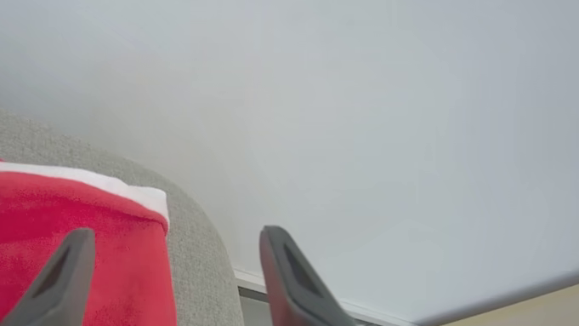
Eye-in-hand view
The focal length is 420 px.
Prompt: Estimate the distance between the camera and the spot at 574,305. Give it in cm.
Response: 78.7 cm.

Prompt: Need depth of the spot at 363,91 from the camera. Give it in cm.
Response: 44.4 cm.

Prompt: How far from the camera would you say the spot at 121,16 is in cm?
Response: 30.7 cm.

Prompt: quick q: the spot at 237,236 under 140 cm from the cam? (Y/N)
Response: Y.

Prompt: Compute the depth of the spot at 473,51 in camera coordinates. Give it in cm.
Response: 44.1 cm.

Prompt: Work out how far the spot at 141,132 is from the spot at 363,91. Give it in cm.
Response: 22.3 cm.

Prompt: How far does the camera sit from the spot at 259,92 in cm?
Response: 40.7 cm.

Prompt: Give me the range from the camera to the spot at 141,132. Give it in cm.
Response: 40.4 cm.

